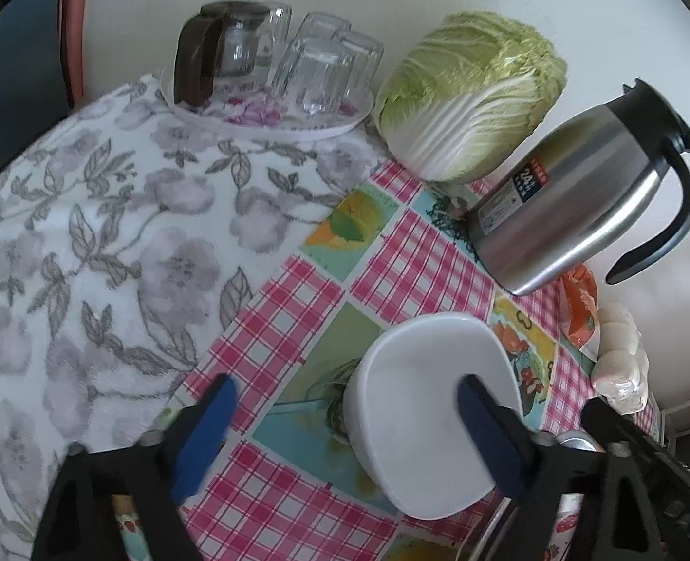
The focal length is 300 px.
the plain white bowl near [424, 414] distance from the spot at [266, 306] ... 13.3 centimetres
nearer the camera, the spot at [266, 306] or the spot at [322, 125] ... the spot at [266, 306]
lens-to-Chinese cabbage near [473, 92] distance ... 19.2 centimetres
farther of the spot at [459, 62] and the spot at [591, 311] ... the spot at [591, 311]
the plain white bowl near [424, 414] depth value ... 19.1 centimetres
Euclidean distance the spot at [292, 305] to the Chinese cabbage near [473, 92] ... 22.0 centimetres
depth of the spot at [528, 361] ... 25.5 centimetres
